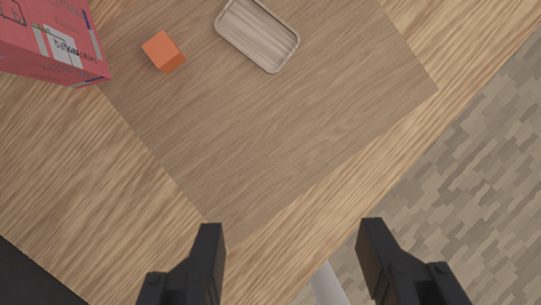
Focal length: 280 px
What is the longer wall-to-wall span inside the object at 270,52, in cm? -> 10.1 cm
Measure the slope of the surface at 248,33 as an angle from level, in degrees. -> 0°
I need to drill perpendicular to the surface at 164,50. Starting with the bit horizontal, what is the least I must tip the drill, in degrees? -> 90°
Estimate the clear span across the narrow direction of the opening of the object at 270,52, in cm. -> 5.9 cm
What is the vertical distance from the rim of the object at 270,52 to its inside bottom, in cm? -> 0.8 cm
